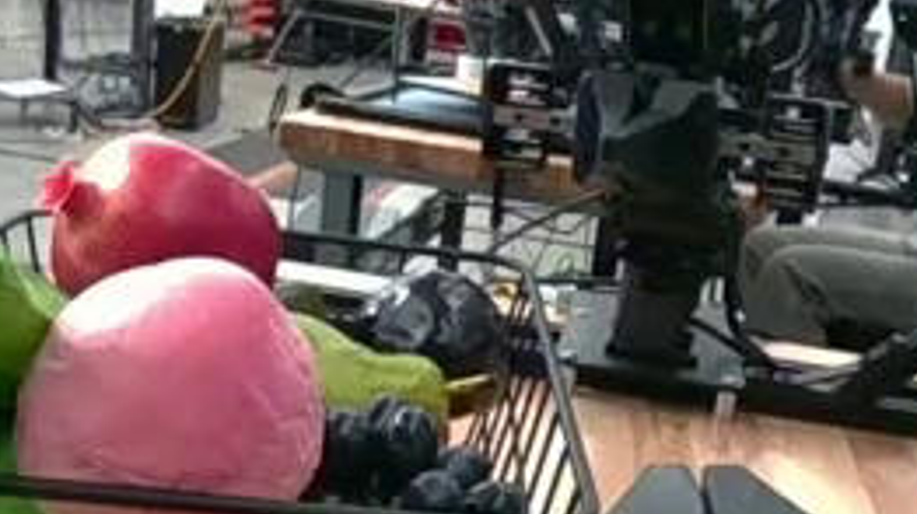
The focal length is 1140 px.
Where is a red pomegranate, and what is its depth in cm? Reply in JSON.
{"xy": [152, 208], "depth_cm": 40.9}
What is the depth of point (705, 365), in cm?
76.2
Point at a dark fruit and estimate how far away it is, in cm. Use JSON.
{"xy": [460, 459], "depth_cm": 33.3}
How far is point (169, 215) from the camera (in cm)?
41.0
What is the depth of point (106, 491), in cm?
25.4
